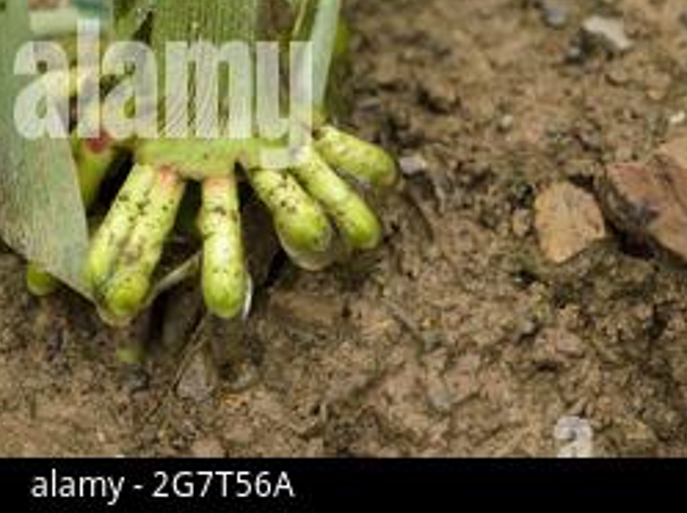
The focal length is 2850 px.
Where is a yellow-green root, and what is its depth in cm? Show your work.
Position in the image: (142, 252)
Edge pixels: (111, 324), (175, 172)
Span in pixels = √((175 - 111)² + (324 - 172)²) = 165 px
Actual span ≈ 3.7 cm
Distance = focal length · actual span / span in pixels = 2850 · 3.7 / 165 = 63.9 cm
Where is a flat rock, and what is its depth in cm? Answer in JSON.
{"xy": [682, 205], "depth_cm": 66.2}
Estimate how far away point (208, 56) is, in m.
0.642
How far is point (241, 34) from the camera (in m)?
0.643
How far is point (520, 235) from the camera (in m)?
0.673
